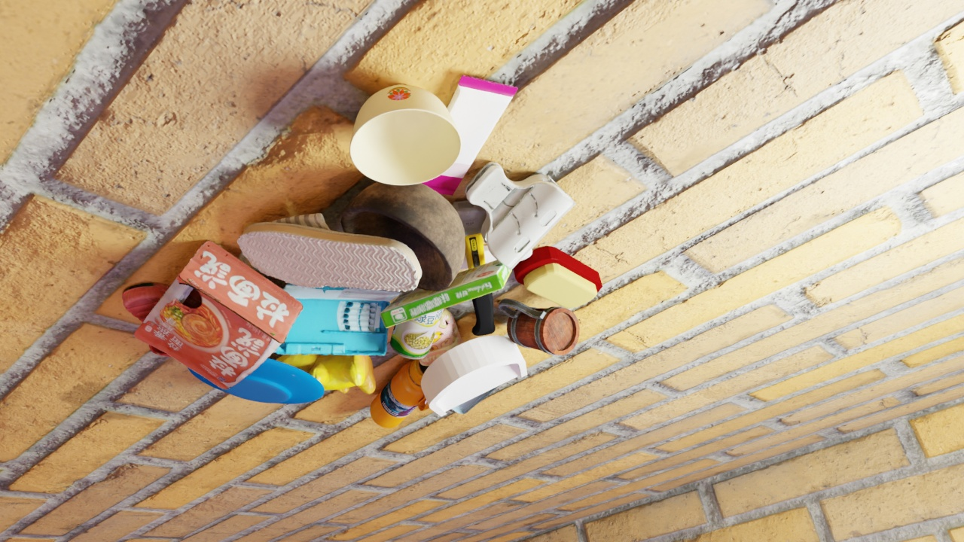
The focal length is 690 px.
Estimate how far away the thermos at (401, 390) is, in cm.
138.3
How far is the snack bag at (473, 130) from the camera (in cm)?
82.5
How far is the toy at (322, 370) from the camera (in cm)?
122.9
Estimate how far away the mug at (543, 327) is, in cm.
117.9
